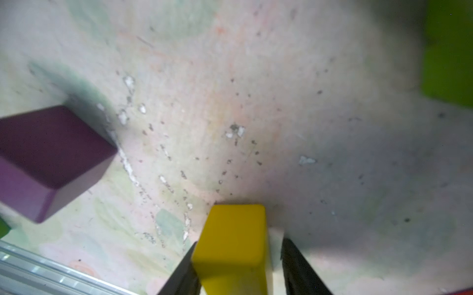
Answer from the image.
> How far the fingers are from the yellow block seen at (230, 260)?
3.4cm
